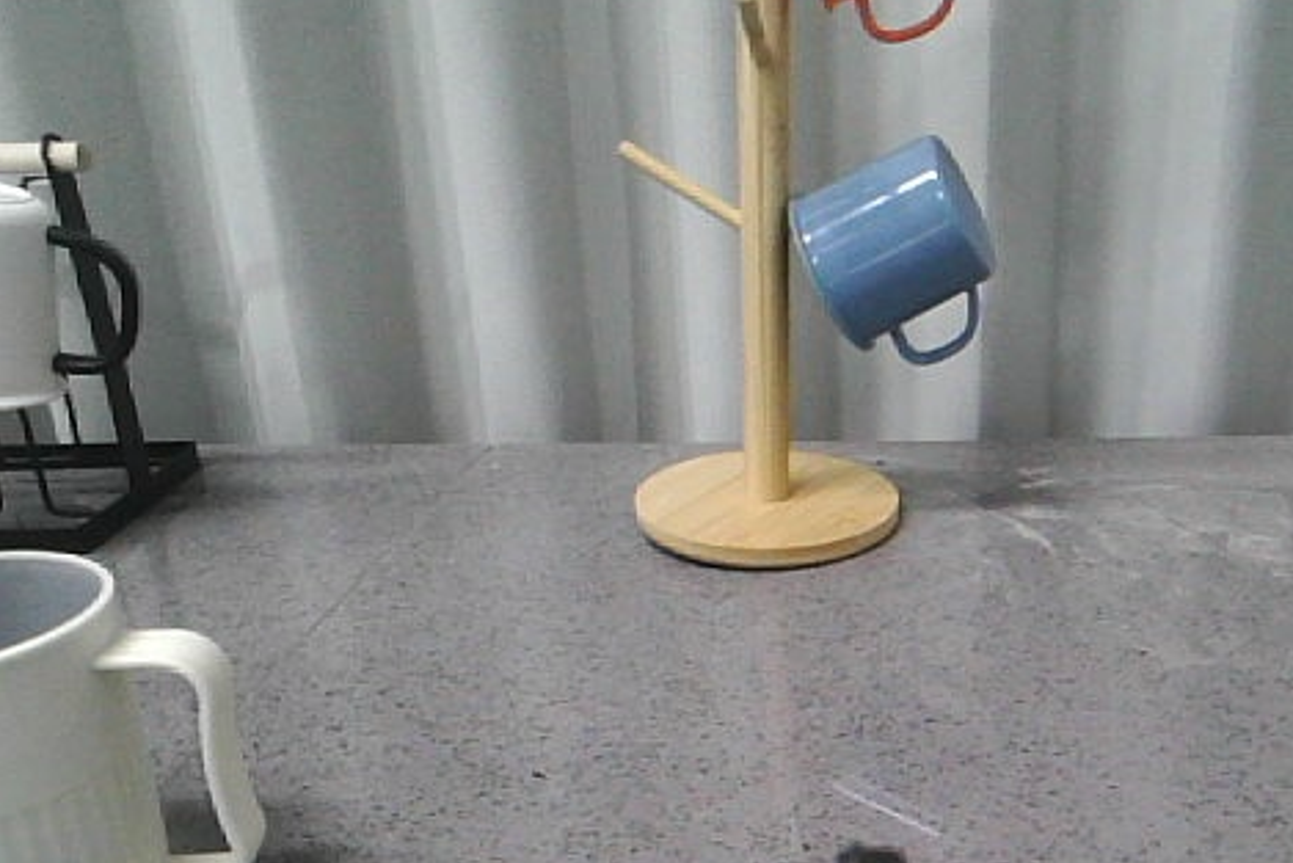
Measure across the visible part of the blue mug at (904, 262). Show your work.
Actual size ≈ 7.5 cm
Edges: (826, 300), (985, 223)
Apparent size = √((985 - 826)² + (300 - 223)²) = 177 px
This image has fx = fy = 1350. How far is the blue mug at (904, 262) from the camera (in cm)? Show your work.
Depth = focal length × actual size / apparent size = 1350 × 7.5 / 177 = 57.2 cm
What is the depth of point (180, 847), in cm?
40.9
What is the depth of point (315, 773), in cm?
44.9
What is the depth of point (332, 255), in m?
0.758
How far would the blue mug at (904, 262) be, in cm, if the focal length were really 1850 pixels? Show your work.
Depth = focal length × actual size / apparent size = 1850 × 7.5 / 177 = 78.4 cm
